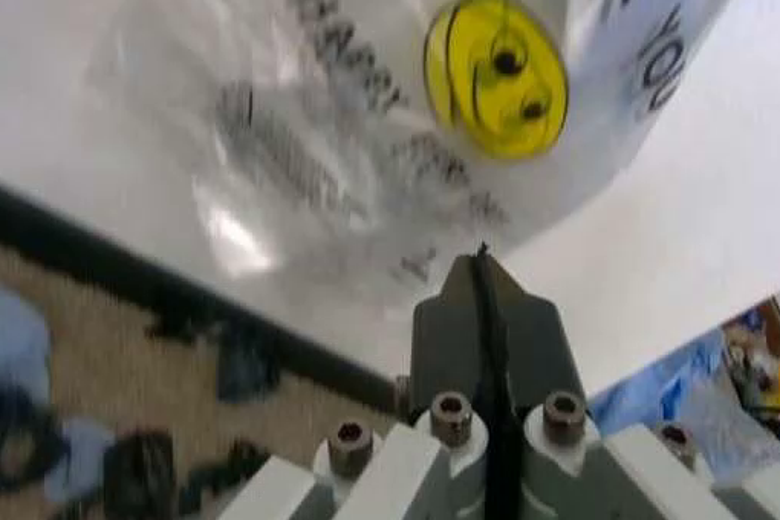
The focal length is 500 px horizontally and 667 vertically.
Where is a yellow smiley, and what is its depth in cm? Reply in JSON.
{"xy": [494, 71], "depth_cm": 27.7}
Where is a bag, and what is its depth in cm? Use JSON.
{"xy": [383, 94], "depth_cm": 27.7}
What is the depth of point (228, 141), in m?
0.282
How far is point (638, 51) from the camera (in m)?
0.303
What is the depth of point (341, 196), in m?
0.314
